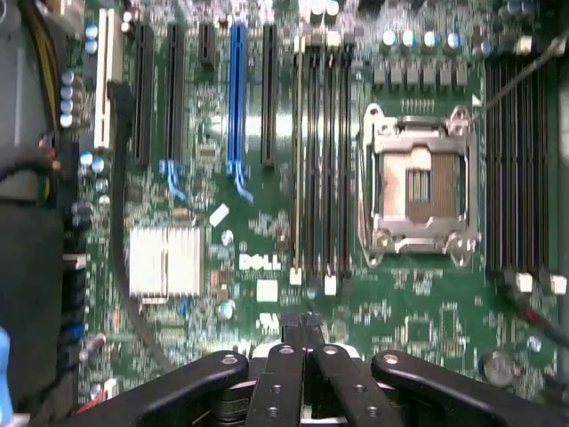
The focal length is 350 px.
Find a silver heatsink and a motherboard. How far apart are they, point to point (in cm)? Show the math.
Silver heatsink: pixel (166, 253), depth ≈ 21.5 cm
Motherboard: pixel (324, 168), depth ≈ 22.2 cm
Offset across the image ≈ 11.2 cm
Depth offset = 22.2 − 21.5 = 0.7 cm
Total distance = √(offset across the image² + depth offset²) = √(11.2² + 0.7²) = 11.2 cm
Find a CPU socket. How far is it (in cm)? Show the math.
Pixel: (418, 195)
Opposite edges: (418, 252), (420, 117)
Span in the image = √((420 − 418)² + (252 − 117)²) = 135 px
Actual span ≈ 8.5 cm
Distance = focal length × actual span / span in the image = 350 × 8.5 / 135 = 22.0 cm
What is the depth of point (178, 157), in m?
0.224
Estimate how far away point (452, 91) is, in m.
0.225
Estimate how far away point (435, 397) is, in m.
0.089
